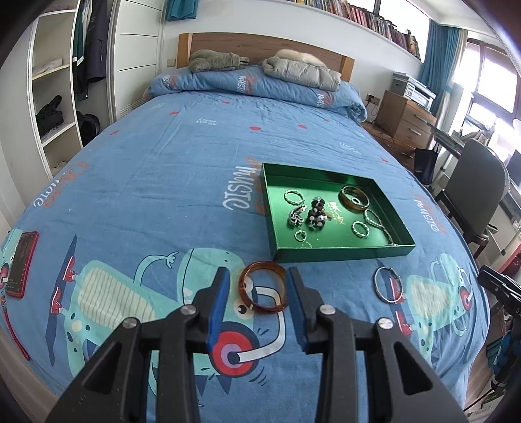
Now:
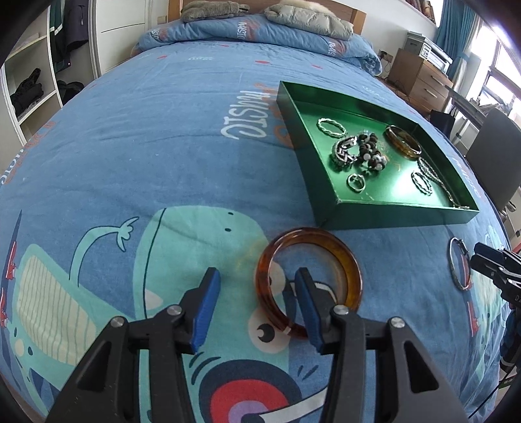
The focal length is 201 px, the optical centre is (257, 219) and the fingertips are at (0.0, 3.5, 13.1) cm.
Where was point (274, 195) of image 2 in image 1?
[250, 244]
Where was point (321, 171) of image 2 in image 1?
[272, 232]
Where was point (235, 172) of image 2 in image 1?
[231, 231]
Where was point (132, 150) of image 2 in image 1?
[169, 211]
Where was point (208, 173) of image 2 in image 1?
[215, 230]
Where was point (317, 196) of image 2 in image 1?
[272, 245]
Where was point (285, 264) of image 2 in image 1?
[253, 278]
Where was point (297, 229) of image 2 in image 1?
[260, 261]
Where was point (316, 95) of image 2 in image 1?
[287, 170]
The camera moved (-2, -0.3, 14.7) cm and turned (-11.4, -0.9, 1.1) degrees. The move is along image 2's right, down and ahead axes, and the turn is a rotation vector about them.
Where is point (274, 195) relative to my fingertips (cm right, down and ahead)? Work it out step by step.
Match in image 1: (250, 244)
Lens distortion: small
With the camera's turn undone = (250, 244) rotated by (11.4, 0.9, -1.1) degrees = (253, 204)
Disparity in x = 253 - 274 = -21 px
Pixels from centre = 253 - 257 = -4 px
Depth = (focal length × move right - pixels from centre × move ahead) / disparity = (201 × (-2) - (-4) × 14.7) / (-21) = (-402 - (-58.8)) / (-21) = -343.2 / (-21) = 16.3 cm
Right of the camera = (x - centre x) × depth / focal length = (274 - 257) × 16.3 / 201 = 1.4 cm
Down from the camera = (y - centre y) × depth / focal length = (195 - 219) × 16.3 / 201 = -1.9 cm
Offset = (right, down, depth) - fingertips = (1.4, -1.9, 16.3) - (0.0, 3.5, 13.1) = (1.4, -5.4, 3.2) cm
Between the fingers? no
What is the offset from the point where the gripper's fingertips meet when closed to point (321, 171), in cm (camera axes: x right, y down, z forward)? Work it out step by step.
Match in image 1: (272, 232)
Lens distortion: too large to triangulate
Estimated depth ≈ 13.7 cm
Right of the camera ≈ 4.6 cm
Down from the camera ≈ -3.4 cm
Offset = (right, down, depth) - fingertips = (4.6, -3.4, 13.7) - (0.0, 3.5, 13.1) = (4.6, -6.9, 0.6) cm
Between the fingers? no
